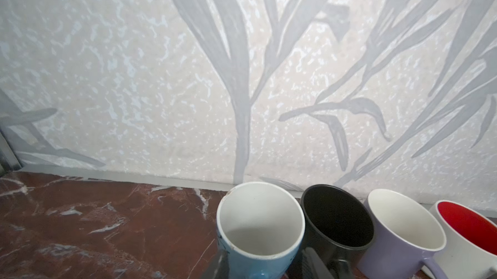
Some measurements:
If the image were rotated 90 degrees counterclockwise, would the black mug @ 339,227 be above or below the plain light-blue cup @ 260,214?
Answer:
Above.
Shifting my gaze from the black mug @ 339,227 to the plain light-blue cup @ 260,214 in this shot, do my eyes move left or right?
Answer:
Left.
